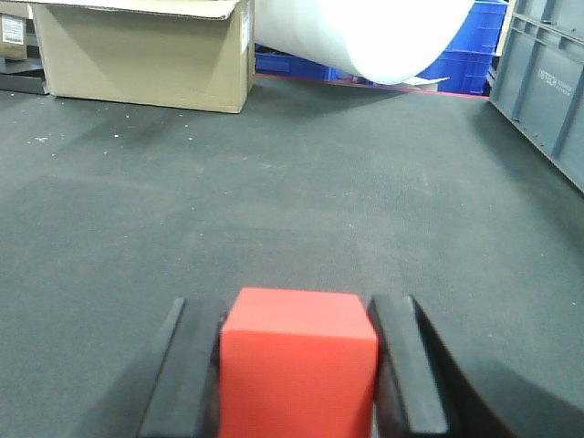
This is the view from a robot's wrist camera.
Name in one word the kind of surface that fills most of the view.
Tabletop
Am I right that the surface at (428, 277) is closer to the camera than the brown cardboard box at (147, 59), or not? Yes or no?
yes
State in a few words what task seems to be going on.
Gripping a red block
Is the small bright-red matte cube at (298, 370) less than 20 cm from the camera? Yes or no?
yes
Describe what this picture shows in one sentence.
A red block sits between dark gripper fingers over a dark grey surface, with cardboard boxes, a large white rounded object and blue crates in the background.
